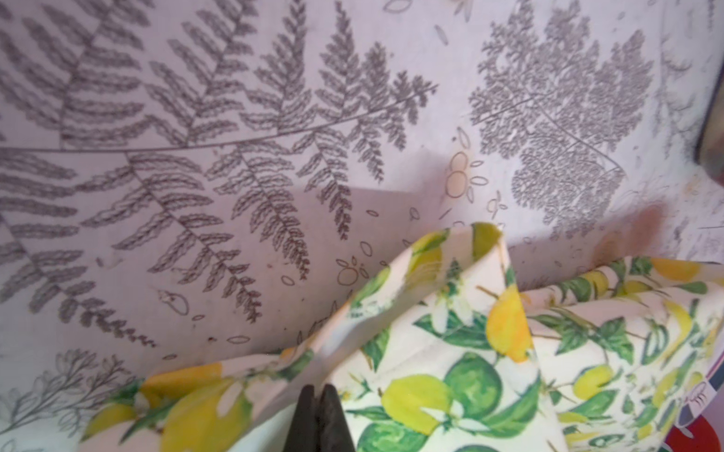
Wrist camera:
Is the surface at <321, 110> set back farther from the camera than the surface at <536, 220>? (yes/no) no
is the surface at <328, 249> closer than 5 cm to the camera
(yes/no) no
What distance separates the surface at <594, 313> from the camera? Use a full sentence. The estimated depth of the surface at <594, 313> from the camera is 15.5 cm.
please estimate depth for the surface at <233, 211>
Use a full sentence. The z-distance from the camera to the surface at <233, 211> is 8.1 cm.
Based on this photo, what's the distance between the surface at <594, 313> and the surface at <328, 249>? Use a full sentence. Between the surface at <594, 313> and the surface at <328, 249>, the distance is 12.8 cm.
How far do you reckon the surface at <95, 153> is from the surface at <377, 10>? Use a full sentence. In the real scene, the surface at <95, 153> and the surface at <377, 10> are separated by 7.8 cm, point to point.
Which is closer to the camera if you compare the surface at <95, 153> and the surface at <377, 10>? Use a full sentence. Between the surface at <95, 153> and the surface at <377, 10>, the one closer to the camera is the surface at <95, 153>.
